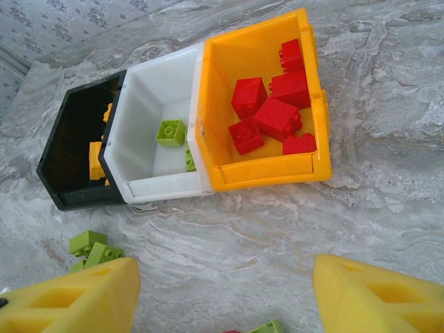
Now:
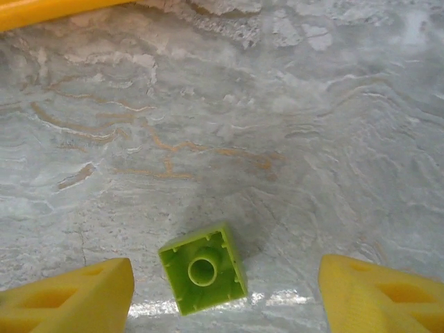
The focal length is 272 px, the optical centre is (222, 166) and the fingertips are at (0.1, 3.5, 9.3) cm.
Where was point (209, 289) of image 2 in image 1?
out of view
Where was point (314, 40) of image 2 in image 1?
[392, 206]
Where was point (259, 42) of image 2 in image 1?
[357, 204]
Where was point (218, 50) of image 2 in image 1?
[334, 206]
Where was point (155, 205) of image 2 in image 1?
[290, 288]
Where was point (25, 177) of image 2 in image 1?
[219, 259]
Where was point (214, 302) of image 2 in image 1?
out of view
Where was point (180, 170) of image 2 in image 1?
[307, 269]
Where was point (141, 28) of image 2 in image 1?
[292, 190]
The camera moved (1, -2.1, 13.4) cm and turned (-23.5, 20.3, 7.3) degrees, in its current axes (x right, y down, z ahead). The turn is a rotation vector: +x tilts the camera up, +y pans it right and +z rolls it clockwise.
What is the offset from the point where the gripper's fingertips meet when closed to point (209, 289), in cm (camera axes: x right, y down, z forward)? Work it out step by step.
Match in image 1: out of view, so can't triangulate
Depth by eye ≈ 12.9 cm
Right of the camera = (x - centre x) * depth / focal length = (209 - 222) * 12.9 / 272 = -0.6 cm
Down from the camera = (y - centre y) * depth / focal length = (289 - 166) * 12.9 / 272 = 5.8 cm
Offset = (right, down, depth) - fingertips = (-0.6, 5.8, 12.9) - (0.1, 3.5, 9.3) = (-0.7, 2.3, 3.6) cm
Between the fingers? no
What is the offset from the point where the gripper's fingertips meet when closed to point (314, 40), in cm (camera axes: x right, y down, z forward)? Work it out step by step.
Match in image 1: (392, 206)
Lens distortion: small
With the camera's turn undone = (392, 206) rotated by (23.5, -20.3, -7.3) degrees = (278, 80)
Disparity in y = 80 - 40 = 40 px
Pixels from centre = 80 - 166 = -86 px
Depth = (focal length * move down - pixels from centre * move ahead) / disparity = (272 * (-2.1) - (-86) * 13.4) / 40 = (-571.2 - (-1152.4)) / 40 = 581.2 / 40 = 14.5 cm
Right of the camera = (x - centre x) * depth / focal length = (314 - 222) * 14.5 / 272 = 4.9 cm
Down from the camera = (y - centre y) * depth / focal length = (40 - 166) * 14.5 / 272 = -6.7 cm
Offset = (right, down, depth) - fingertips = (4.9, -6.7, 14.5) - (0.1, 3.5, 9.3) = (4.8, -10.2, 5.2) cm
Between the fingers? no
